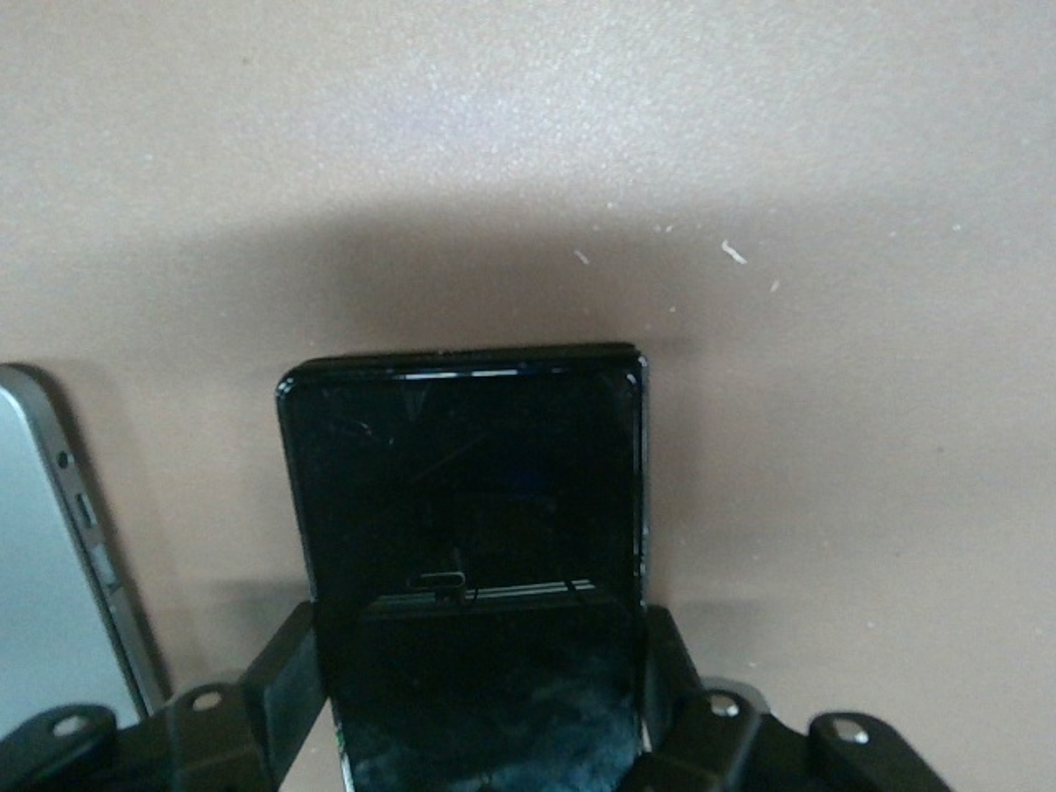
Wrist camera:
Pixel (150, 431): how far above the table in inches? It's 0.0 inches up.
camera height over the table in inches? The camera is at 5.1 inches.
